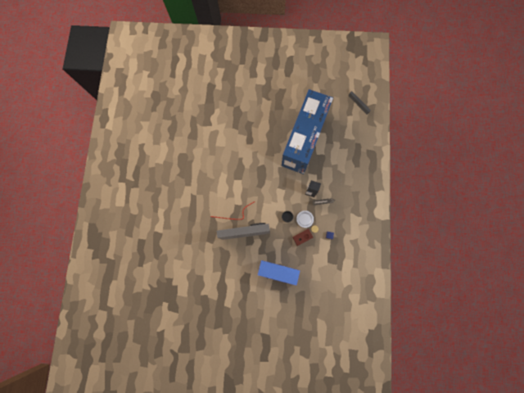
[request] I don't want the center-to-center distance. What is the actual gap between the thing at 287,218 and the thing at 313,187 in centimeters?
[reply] 8.6
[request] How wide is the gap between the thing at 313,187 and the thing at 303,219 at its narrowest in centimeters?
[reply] 5.7
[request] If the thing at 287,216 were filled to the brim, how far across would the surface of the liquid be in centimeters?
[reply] 3.8
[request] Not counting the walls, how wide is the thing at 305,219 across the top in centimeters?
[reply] 5.4
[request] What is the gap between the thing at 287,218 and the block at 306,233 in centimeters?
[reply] 5.1
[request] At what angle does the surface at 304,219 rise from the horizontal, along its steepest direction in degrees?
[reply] 1
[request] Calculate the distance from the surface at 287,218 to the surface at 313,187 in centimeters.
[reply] 16.4
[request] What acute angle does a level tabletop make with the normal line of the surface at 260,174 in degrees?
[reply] 90
